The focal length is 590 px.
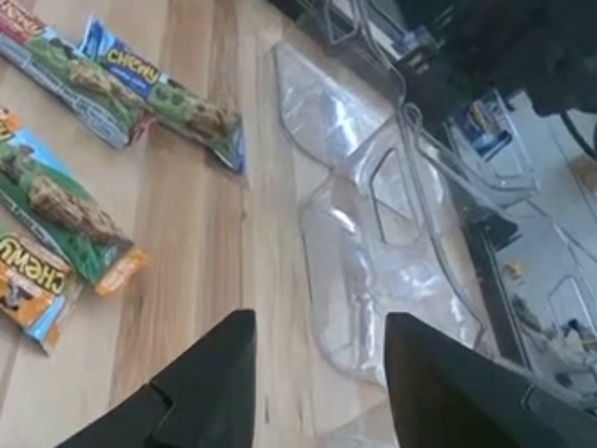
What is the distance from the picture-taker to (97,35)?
35.5cm

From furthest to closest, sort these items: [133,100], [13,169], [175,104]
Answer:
[175,104]
[133,100]
[13,169]

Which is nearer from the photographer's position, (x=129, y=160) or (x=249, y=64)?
(x=129, y=160)

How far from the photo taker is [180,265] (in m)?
0.329

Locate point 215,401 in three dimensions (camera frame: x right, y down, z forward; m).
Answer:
(-0.010, 0.021, 0.069)

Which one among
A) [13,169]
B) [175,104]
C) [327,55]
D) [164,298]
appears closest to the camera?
[13,169]

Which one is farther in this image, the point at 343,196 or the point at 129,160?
the point at 343,196

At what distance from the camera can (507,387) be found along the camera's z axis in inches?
2.94

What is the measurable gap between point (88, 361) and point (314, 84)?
15.86 inches

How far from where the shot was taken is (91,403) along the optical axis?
247 mm

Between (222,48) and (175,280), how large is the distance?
0.816 feet

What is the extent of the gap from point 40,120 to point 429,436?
0.286 metres

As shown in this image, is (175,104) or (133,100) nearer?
(133,100)

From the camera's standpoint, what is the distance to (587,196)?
4.292 m

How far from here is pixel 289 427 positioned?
12.79 inches

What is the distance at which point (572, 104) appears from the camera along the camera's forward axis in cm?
37.6

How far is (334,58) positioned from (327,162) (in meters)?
0.184

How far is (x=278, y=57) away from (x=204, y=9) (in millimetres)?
86

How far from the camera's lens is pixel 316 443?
33.4cm

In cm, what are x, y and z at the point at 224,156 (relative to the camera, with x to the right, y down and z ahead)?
(-5.1, -4.6, 40.0)

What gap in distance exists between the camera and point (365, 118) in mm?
637

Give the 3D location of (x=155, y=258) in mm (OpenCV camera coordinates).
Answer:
(-79, 19, 318)

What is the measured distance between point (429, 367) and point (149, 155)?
0.303 m
